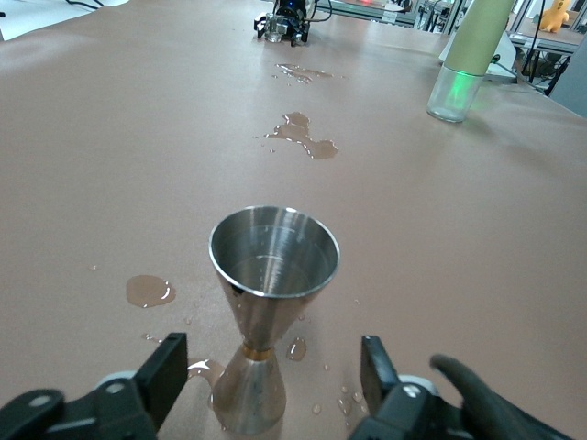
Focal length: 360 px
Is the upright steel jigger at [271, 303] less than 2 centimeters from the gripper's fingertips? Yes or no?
no
